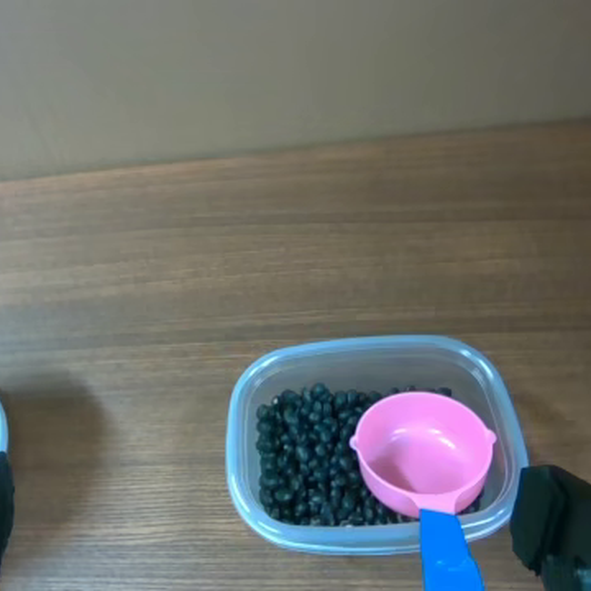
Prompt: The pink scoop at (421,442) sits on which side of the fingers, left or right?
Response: Right.

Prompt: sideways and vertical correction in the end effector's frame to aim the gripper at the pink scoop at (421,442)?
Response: Right: 9.0 cm; down: 14.7 cm.

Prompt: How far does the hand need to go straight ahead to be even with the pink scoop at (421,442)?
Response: 18.8 cm.

